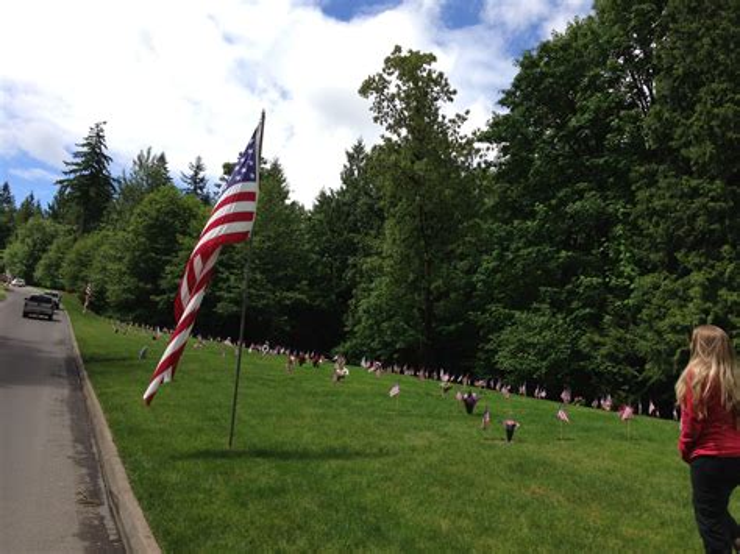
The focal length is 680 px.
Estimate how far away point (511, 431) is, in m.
11.000
